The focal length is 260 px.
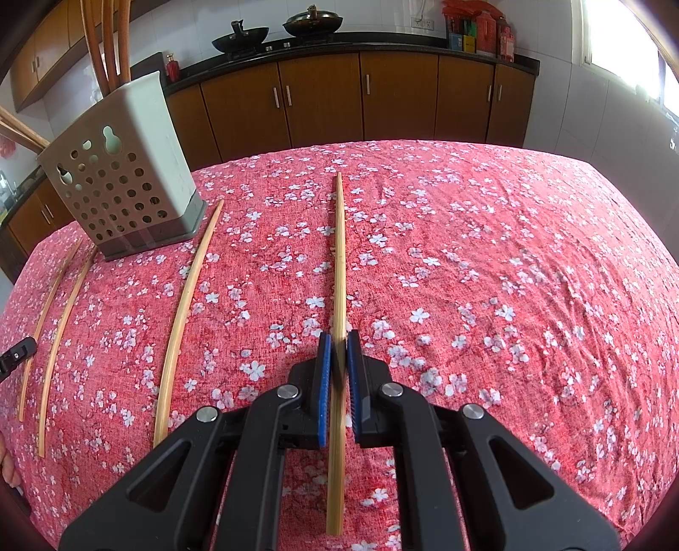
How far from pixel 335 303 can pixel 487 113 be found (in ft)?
5.379

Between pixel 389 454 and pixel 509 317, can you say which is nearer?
pixel 389 454

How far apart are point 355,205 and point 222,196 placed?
0.136 m

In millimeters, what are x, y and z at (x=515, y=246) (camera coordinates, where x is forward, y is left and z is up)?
(169, -137, 23)

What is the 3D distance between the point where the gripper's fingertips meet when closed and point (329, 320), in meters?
0.018

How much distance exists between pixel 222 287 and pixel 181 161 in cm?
12.1

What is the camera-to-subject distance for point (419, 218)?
192 mm

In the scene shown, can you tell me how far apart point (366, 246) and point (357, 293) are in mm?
40

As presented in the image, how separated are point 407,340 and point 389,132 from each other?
4.511 feet

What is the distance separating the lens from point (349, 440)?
0.325ft

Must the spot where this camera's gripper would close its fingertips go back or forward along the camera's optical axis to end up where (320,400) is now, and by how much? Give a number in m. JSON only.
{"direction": "back", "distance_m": 0.054}

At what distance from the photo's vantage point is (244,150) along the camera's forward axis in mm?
1169

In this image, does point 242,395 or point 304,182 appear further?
point 304,182

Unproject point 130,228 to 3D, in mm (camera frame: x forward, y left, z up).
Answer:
(176, 186, 42)

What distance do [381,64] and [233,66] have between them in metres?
0.686

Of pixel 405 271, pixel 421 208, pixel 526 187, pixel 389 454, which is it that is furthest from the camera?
pixel 526 187

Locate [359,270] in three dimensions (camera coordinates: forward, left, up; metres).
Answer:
(0.162, -0.012, 0.003)

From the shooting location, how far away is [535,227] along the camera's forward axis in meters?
0.182

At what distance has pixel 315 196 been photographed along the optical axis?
0.719 ft

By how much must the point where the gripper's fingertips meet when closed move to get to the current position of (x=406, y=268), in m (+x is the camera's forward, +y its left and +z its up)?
(0.032, -0.041, 0.041)

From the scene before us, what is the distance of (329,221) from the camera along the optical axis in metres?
0.196

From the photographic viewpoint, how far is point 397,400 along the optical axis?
0.072 metres

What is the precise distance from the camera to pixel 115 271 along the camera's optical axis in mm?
183

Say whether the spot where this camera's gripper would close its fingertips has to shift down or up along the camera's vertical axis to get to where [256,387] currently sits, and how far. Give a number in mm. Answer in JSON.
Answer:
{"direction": "down", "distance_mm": 19}

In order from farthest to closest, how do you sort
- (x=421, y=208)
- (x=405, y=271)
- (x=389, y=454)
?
(x=421, y=208) → (x=405, y=271) → (x=389, y=454)

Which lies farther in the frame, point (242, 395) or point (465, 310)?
point (465, 310)

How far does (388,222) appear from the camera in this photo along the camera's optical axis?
0.190 metres
